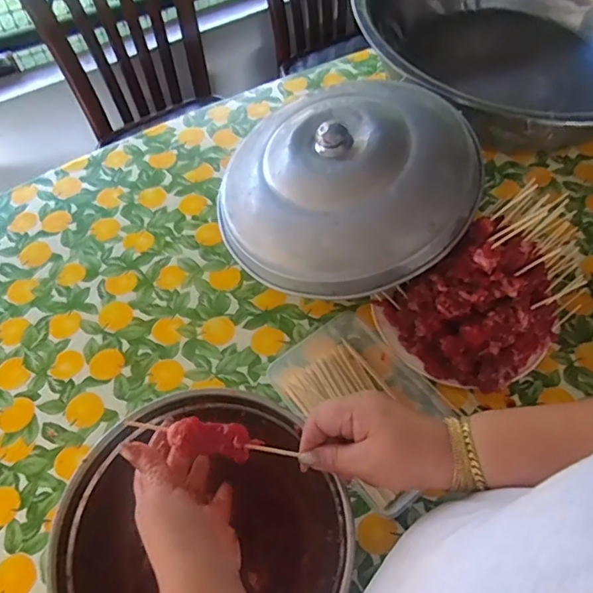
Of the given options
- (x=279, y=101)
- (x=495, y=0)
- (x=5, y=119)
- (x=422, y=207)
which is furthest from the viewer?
(x=5, y=119)

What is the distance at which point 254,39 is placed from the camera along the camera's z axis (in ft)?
5.054

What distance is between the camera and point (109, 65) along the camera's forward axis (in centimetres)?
131.1

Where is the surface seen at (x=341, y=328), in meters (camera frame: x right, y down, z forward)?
(0.065, 0.045, 0.740)

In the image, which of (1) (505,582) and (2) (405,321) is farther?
(2) (405,321)

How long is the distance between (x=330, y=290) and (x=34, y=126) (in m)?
1.107

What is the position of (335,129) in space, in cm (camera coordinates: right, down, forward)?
(5.1, -21.5, 66.1)

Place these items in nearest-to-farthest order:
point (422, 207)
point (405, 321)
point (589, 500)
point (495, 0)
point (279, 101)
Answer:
point (589, 500)
point (422, 207)
point (405, 321)
point (279, 101)
point (495, 0)

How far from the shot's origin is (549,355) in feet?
2.393

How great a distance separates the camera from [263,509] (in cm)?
58.1

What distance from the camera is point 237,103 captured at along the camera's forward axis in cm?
101.2

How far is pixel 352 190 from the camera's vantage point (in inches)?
24.85

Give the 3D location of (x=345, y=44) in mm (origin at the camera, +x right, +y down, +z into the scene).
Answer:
(158, -819, 1669)

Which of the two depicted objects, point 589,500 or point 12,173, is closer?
point 589,500

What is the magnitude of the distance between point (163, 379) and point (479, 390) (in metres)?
0.428

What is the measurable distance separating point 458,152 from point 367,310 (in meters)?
0.246

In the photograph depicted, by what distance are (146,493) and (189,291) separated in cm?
42.7

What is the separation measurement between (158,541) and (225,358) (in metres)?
0.368

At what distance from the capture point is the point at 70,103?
131.4 cm

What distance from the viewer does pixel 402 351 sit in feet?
2.339

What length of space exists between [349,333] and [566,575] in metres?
0.530

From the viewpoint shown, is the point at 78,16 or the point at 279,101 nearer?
the point at 279,101

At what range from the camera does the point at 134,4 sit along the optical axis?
1.271 m
